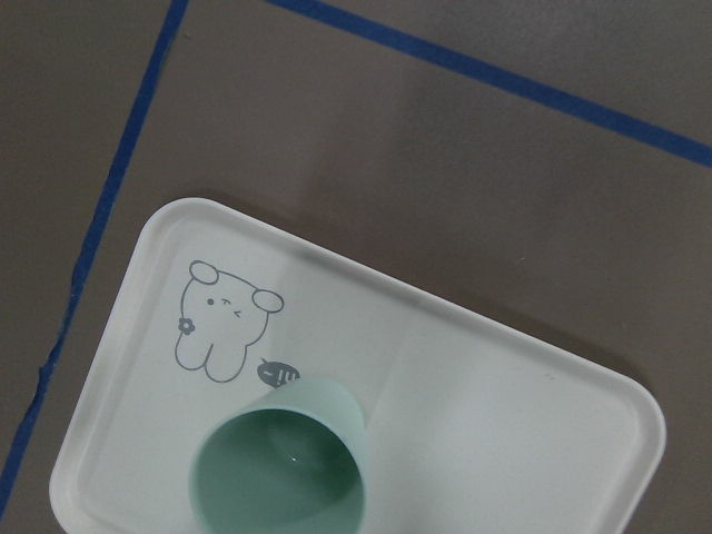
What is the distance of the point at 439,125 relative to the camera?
0.283 metres

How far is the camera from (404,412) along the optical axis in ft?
0.954

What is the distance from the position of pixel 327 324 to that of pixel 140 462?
14.4 cm

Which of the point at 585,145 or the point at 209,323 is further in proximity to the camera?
the point at 209,323

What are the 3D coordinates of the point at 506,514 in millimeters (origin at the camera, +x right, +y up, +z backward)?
(85, -140, -288)

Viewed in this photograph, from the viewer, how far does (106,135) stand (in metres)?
0.305

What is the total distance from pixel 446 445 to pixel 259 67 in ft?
0.785

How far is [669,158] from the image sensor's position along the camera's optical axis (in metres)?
0.271

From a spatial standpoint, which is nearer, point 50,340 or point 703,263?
point 703,263

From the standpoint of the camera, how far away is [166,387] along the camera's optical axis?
0.307 metres

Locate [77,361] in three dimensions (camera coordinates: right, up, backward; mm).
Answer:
(-172, -59, -316)

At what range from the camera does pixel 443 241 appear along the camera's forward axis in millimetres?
286

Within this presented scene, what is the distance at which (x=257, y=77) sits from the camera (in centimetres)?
29.3

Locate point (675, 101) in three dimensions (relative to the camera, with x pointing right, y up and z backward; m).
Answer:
(0.168, 0.086, -0.269)

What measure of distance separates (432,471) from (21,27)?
358 millimetres

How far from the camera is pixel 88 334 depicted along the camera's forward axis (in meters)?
0.314

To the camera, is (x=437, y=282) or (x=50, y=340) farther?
(x=50, y=340)

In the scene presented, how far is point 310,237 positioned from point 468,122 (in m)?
0.108

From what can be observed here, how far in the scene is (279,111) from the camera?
0.293 metres

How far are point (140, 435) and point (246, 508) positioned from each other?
0.341ft

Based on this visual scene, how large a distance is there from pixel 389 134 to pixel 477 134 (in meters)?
0.048
